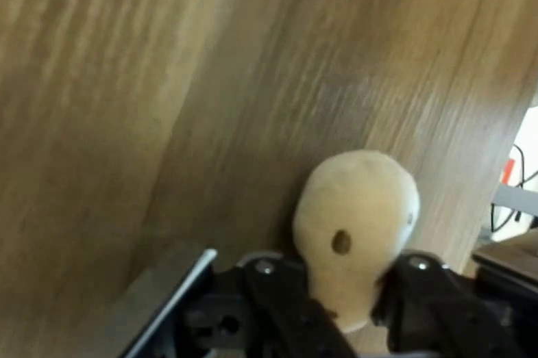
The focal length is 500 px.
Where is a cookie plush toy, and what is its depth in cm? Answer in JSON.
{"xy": [358, 207], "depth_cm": 13.8}
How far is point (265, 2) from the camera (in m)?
0.135
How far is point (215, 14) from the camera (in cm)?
12.9
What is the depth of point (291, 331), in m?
0.096
